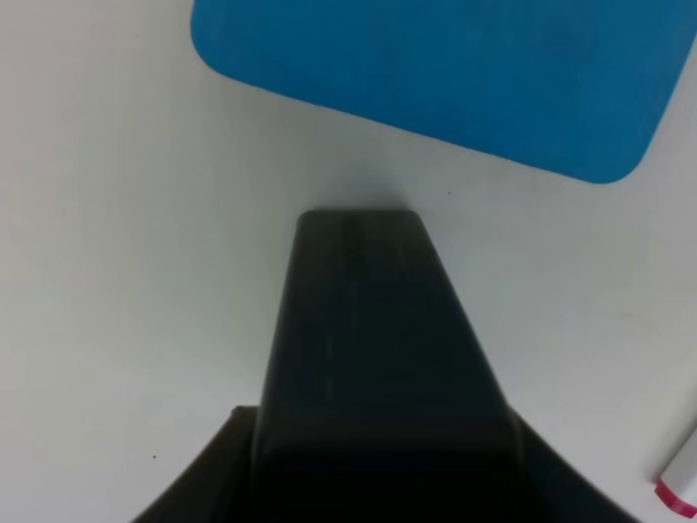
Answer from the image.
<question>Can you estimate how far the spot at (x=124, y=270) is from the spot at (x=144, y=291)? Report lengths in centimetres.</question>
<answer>0.8 centimetres.</answer>
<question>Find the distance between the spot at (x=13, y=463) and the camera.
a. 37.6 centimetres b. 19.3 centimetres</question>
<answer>b. 19.3 centimetres</answer>
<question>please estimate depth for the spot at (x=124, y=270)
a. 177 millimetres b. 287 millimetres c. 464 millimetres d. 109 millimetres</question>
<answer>a. 177 millimetres</answer>
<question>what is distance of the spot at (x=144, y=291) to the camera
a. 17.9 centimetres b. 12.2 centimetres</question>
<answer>a. 17.9 centimetres</answer>
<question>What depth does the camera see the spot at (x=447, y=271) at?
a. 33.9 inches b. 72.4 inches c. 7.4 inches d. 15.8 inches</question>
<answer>c. 7.4 inches</answer>
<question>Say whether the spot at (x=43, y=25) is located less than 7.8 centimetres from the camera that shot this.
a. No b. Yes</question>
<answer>a. No</answer>
